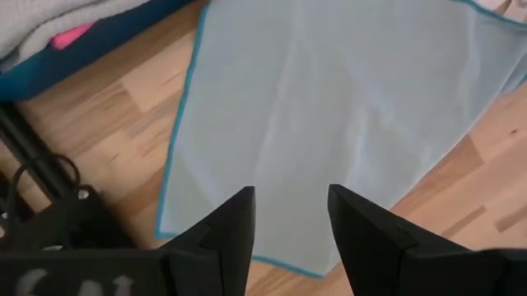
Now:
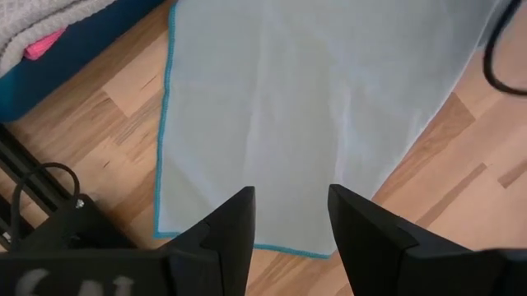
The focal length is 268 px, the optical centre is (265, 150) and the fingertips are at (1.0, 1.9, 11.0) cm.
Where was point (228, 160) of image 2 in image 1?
[237, 167]
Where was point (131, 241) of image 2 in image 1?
[132, 239]
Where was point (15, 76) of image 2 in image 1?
[36, 62]
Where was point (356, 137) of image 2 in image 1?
[367, 163]
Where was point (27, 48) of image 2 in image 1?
[54, 37]
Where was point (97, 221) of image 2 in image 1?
[100, 214]
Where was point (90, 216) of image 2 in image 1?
[94, 209]
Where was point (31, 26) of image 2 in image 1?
[62, 15]
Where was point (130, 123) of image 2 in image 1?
[145, 118]
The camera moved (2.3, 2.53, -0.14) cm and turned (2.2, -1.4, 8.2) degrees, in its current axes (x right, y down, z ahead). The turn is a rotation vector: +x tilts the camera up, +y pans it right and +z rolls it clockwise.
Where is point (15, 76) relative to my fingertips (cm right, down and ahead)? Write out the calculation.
Same point in image 1: (36, 62)
Lens distortion: small
Corrected for the turn = (36, 62) rotated by (-2.2, 1.4, -8.2) degrees = (40, 107)
Parallax in y = 107 − 76 = 31 px
Pixels from centre = 107 − 150 = -43 px
Depth = (focal length × move down − pixels from centre × move ahead) ÷ parallax = (268 × 2.53 − (-43) × (-0.14)) ÷ 31 = (678.04 − 6.02) ÷ 31 = 672.02 ÷ 31 = 21.7 cm
Right of the camera ≈ -20.6 cm
Down from the camera ≈ -6.1 cm
Offset = (right, down, depth) − fingertips = (-20.6, -6.1, 21.7) − (1.0, 1.9, 11.0) = (-21.6, -8.0, 10.7) cm
Between the fingers? no
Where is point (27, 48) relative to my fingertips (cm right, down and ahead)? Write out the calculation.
Same point in image 1: (54, 37)
Lens distortion: small
Corrected for the turn = (54, 37) rotated by (-2.2, 1.4, -8.2) degrees = (54, 80)
Parallax in y = 80 − 48 = 32 px
Pixels from centre = 80 − 150 = -70 px
Depth = (focal length × move down − pixels from centre × move ahead) ÷ parallax = (268 × 2.53 − (-70) × (-0.14)) ÷ 32 = (678.04 − 9.8) ÷ 32 = 668.24 ÷ 32 = 20.9 cm
Right of the camera ≈ -18.9 cm
Down from the camera ≈ -8.2 cm
Offset = (right, down, depth) − fingertips = (-18.9, -8.2, 20.9) − (1.0, 1.9, 11.0) = (-19.9, -10.1, 9.9) cm
Between the fingers? no
